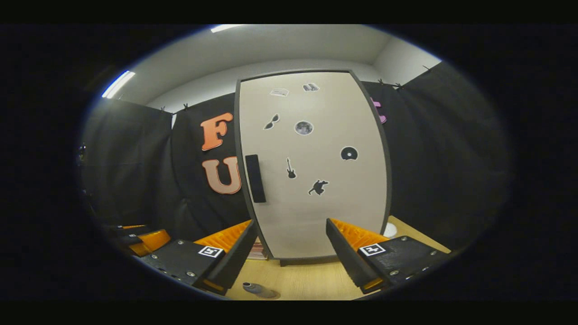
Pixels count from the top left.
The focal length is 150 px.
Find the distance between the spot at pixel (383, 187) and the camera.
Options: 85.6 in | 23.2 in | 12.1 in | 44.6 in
12.1 in

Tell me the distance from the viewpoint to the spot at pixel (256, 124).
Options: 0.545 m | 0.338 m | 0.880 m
0.338 m

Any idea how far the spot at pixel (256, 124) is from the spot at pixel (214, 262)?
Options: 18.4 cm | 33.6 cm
33.6 cm

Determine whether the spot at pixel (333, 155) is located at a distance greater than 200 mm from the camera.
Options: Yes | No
Yes

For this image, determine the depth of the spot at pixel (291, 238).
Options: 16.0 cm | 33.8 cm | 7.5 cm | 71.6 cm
33.8 cm

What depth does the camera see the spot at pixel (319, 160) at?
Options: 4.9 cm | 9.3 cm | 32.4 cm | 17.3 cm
32.4 cm

